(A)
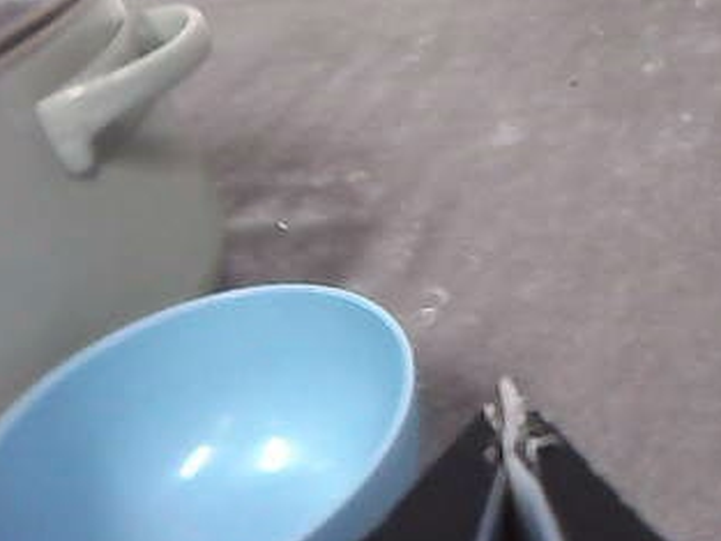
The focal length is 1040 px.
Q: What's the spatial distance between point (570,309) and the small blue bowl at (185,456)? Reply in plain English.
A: They're about 13.9 centimetres apart.
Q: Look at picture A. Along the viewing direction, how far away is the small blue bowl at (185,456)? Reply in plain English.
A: It's roughly 33.1 centimetres from the lens.
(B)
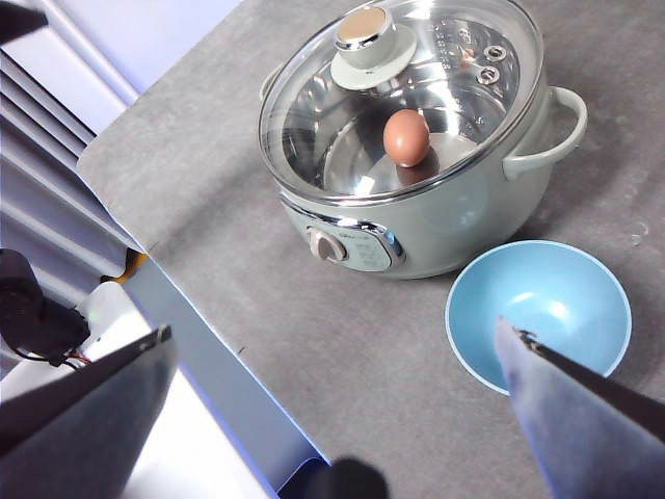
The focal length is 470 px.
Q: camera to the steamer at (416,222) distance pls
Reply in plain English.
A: I'd estimate 34.5 centimetres.
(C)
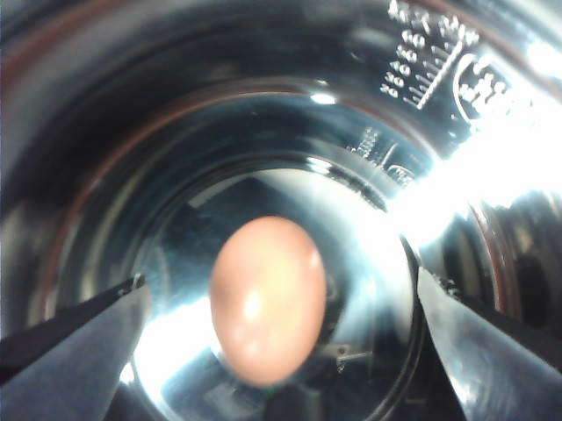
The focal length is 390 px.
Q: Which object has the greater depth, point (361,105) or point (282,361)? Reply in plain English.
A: My answer is point (361,105).
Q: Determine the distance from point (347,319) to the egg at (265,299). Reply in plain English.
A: Just about 7.3 centimetres.
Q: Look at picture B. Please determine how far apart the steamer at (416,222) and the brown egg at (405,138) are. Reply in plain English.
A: They're about 10.6 centimetres apart.
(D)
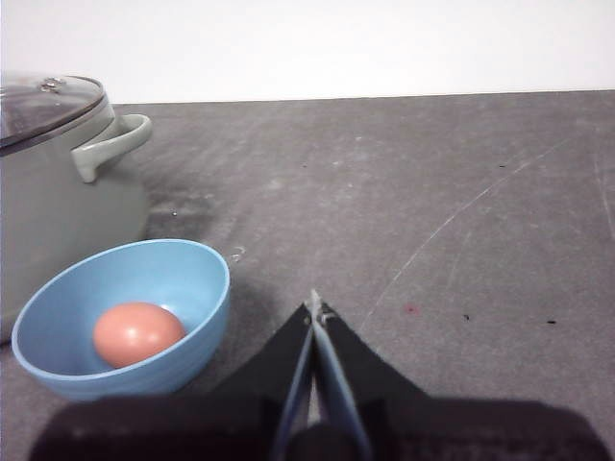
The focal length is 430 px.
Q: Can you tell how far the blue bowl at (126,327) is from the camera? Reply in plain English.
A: That's 26.3 centimetres.
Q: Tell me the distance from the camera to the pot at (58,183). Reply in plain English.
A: Somewhere near 28.4 centimetres.
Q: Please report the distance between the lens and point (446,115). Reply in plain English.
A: Depth: 64.8 centimetres.
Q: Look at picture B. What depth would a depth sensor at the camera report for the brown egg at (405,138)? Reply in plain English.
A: Maybe 41.6 centimetres.
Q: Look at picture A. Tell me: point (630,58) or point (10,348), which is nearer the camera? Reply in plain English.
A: Point (10,348), I think.
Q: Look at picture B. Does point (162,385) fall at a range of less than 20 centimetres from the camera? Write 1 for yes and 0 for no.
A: 1
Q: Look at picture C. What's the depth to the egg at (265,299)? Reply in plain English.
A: Roughly 12.5 centimetres.
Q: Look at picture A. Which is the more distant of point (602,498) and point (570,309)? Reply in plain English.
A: Point (570,309) is the more distant one.
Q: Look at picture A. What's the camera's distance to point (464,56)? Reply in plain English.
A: It's roughly 59.7 centimetres from the lens.
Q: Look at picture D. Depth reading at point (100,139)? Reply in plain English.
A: Roughly 31.3 centimetres from the viewpoint.
